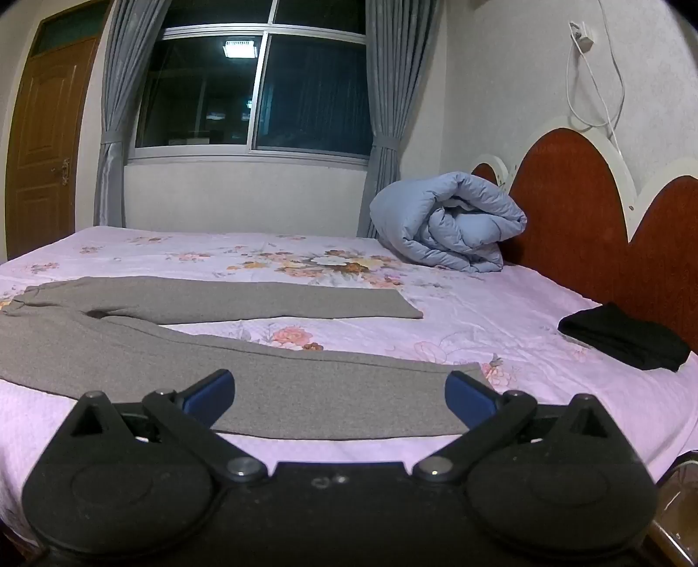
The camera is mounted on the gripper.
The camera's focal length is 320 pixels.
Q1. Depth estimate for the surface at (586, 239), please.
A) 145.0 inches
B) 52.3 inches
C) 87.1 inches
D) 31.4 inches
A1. D

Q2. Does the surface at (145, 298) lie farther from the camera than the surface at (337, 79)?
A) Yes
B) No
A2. B

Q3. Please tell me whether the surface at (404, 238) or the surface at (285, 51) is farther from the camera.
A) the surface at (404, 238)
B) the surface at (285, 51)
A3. B

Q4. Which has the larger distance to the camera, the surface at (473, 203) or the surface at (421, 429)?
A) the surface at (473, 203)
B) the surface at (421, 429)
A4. A

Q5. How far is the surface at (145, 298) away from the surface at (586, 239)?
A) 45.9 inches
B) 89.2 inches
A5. A

